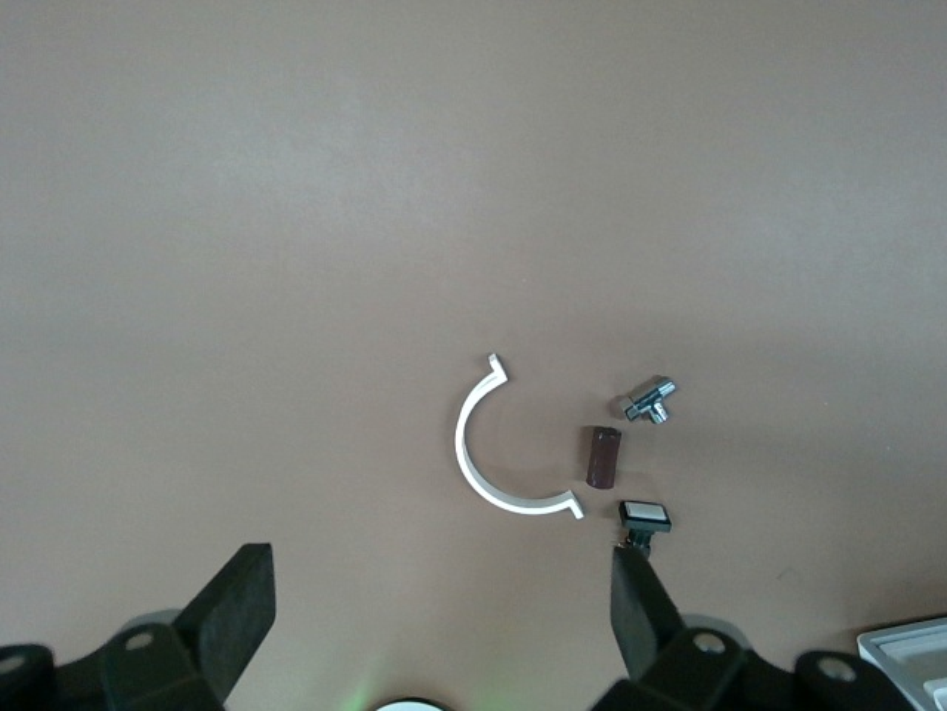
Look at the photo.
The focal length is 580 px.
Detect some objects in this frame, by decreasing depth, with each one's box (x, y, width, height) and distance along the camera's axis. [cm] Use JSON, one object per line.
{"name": "white curved plastic part", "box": [454, 354, 130, 166], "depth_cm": 61.4}
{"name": "dark brown cylinder", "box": [586, 427, 35, 62], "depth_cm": 59.9}

